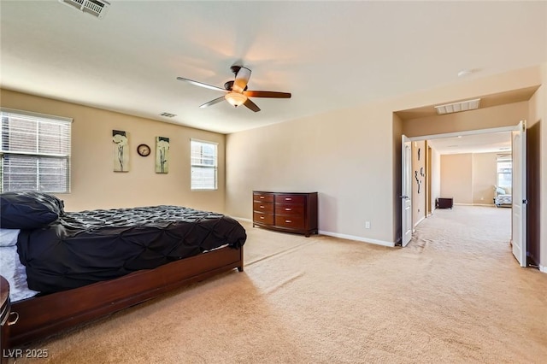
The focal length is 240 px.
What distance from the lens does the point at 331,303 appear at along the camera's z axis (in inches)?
87.6

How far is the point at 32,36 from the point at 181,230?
8.00 ft

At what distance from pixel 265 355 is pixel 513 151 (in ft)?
15.4

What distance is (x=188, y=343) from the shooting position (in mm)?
1688

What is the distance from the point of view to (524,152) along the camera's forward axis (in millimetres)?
3098

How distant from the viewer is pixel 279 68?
299 centimetres

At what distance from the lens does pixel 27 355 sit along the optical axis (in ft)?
5.07

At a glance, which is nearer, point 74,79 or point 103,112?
point 74,79

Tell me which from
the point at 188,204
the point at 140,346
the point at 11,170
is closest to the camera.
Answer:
the point at 140,346

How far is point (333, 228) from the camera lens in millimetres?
4844

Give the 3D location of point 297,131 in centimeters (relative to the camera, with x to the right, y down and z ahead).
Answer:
(54, -117, 545)

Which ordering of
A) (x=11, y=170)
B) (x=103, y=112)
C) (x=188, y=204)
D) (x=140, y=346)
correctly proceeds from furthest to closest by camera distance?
(x=188, y=204) → (x=103, y=112) → (x=11, y=170) → (x=140, y=346)

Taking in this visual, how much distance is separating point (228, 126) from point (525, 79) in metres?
5.37

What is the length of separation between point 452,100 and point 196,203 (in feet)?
19.0

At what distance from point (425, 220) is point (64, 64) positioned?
28.2 feet

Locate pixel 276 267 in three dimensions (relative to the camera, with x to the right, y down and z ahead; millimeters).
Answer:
(39, 1131, 3125)

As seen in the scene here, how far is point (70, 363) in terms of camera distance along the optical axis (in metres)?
1.49

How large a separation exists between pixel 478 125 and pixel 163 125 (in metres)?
6.19

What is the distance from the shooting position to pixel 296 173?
5500 mm

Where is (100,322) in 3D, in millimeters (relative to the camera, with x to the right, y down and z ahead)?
(-1394, 1133, 1911)

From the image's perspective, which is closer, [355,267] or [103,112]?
[355,267]

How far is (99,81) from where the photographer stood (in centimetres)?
341

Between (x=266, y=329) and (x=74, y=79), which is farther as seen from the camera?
(x=74, y=79)
